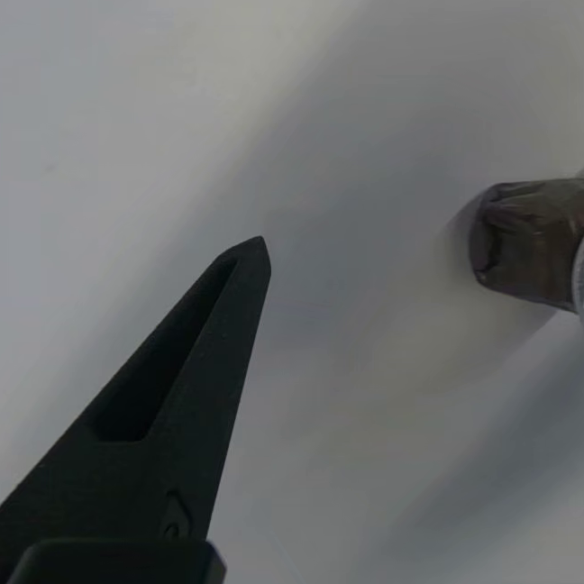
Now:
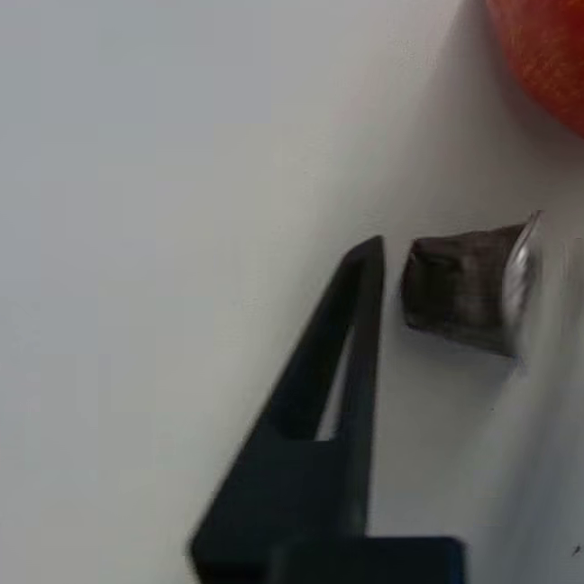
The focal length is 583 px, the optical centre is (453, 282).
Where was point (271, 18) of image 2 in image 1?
out of view
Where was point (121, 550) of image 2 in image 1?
out of view
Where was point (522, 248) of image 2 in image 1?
moved
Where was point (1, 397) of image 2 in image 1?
out of view
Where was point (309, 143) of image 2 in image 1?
out of view
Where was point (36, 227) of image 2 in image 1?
out of view
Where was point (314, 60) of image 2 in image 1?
out of view
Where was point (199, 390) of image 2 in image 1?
out of view
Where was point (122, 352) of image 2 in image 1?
out of view
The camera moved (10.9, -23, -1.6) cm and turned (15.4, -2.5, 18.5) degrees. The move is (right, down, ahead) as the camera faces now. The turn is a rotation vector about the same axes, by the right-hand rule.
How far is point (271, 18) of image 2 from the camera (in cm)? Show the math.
In image 1: out of view, so can't triangulate
Depth by eye ~ 12.8 cm
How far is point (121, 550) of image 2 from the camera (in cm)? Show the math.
In image 1: out of view, so can't triangulate
Depth by eye ~ 13.7 cm
